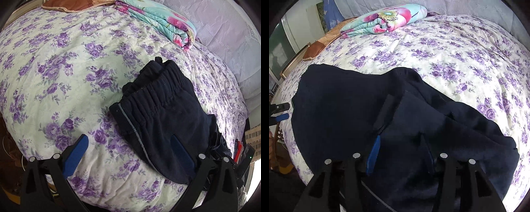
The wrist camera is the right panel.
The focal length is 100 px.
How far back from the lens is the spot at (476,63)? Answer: About 193 millimeters from the camera.
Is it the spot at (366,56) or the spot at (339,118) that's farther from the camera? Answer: The spot at (366,56), it's more distant.
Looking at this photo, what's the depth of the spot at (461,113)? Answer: 114 millimeters or so.
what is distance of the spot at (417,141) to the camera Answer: Roughly 112 millimeters.
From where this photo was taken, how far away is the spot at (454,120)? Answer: About 114 millimeters.
